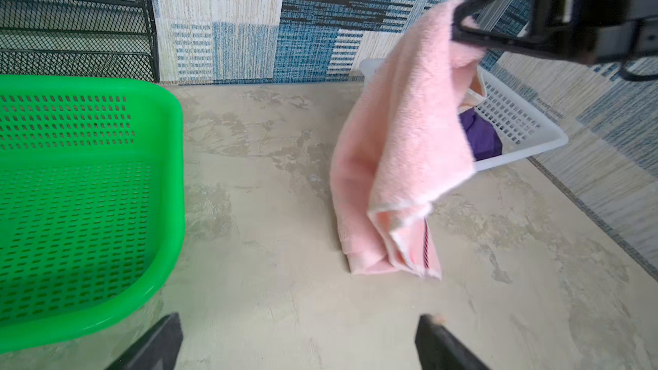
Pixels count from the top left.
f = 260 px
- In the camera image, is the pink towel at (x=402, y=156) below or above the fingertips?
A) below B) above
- B)
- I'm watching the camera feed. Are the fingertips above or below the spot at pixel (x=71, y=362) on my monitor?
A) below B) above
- B)
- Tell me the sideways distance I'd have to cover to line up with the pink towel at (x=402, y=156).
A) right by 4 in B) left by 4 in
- A)
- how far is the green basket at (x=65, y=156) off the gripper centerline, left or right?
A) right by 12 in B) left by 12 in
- B)
